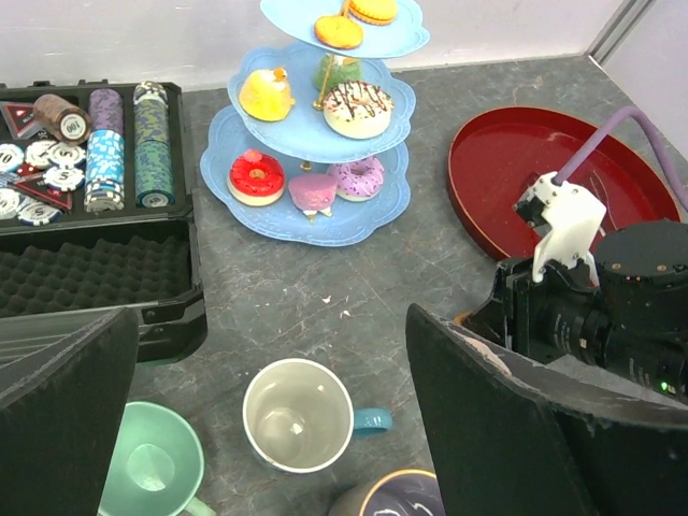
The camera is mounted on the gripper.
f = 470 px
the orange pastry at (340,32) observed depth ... 15.6 in
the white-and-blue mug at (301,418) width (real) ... 3.3 in
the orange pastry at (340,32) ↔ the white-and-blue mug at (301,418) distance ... 13.6 in
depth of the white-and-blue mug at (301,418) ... 16.9 in
